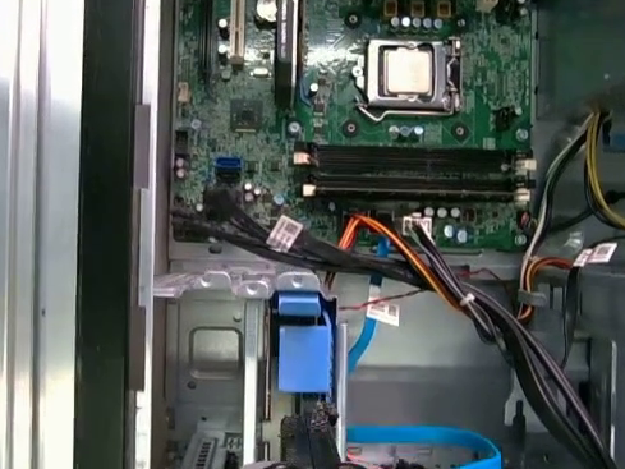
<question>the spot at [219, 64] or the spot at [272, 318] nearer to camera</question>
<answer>The spot at [219, 64] and the spot at [272, 318] differ in depth, and the closer of them is the spot at [272, 318].</answer>
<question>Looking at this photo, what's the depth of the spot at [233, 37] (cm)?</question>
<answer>The spot at [233, 37] lies at roughly 32.8 cm from the camera.</answer>
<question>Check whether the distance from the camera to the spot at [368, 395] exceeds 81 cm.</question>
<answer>no</answer>
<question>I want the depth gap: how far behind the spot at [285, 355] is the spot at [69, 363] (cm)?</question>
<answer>The distance from the camera to the spot at [69, 363] exceeds that to the spot at [285, 355] by 14.5 cm.</answer>
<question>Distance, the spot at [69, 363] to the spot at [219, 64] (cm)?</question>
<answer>Measured point to point, the spot at [69, 363] and the spot at [219, 64] are 23.4 cm apart.</answer>
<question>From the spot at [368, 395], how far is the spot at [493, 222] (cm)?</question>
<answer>The actual distance between the spot at [368, 395] and the spot at [493, 222] is close to 14.9 cm.</answer>
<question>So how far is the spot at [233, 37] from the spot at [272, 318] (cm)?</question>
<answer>The straight-line distance between the spot at [233, 37] and the spot at [272, 318] is 20.8 cm.</answer>
